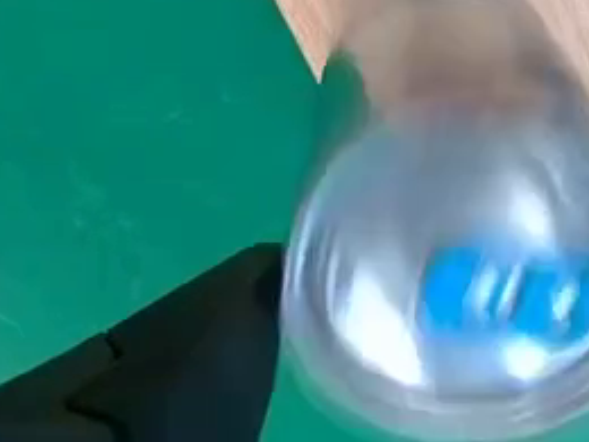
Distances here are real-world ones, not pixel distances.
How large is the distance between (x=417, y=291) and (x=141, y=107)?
8.29 inches

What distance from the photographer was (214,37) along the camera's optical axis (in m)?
0.266

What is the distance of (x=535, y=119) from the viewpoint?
0.083 meters

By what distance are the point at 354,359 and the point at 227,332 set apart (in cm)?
1.6

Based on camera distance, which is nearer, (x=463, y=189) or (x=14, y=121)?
(x=463, y=189)

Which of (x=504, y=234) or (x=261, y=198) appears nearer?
(x=504, y=234)

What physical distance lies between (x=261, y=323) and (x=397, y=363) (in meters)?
0.019

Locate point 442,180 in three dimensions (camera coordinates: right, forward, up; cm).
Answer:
(1.7, 8.4, 0.5)

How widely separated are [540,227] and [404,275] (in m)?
0.017

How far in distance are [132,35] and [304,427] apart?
0.175 metres

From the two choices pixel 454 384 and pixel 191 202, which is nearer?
pixel 454 384

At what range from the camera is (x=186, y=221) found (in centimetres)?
29.3

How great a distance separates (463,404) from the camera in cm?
8.8

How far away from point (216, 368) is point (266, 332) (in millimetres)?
17

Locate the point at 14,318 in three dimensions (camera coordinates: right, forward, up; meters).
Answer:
(-0.108, 0.312, -0.037)

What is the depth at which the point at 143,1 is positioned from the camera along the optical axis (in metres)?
0.263

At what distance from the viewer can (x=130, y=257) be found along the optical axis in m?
0.300

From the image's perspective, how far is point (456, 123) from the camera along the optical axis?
8.5 cm

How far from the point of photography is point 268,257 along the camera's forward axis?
4.03 inches

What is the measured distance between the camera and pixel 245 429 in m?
0.094

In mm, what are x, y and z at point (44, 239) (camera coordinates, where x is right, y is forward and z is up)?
(-94, 299, -6)
